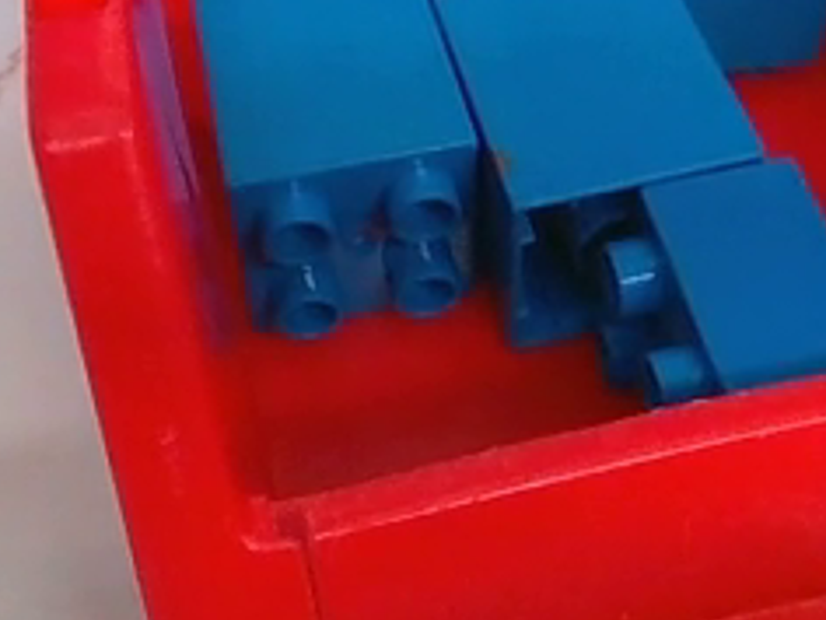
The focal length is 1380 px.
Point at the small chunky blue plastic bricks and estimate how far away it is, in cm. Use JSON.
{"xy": [530, 110], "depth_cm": 17.2}
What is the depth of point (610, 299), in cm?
16.6
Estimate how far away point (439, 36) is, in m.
0.181
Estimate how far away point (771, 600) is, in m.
0.127
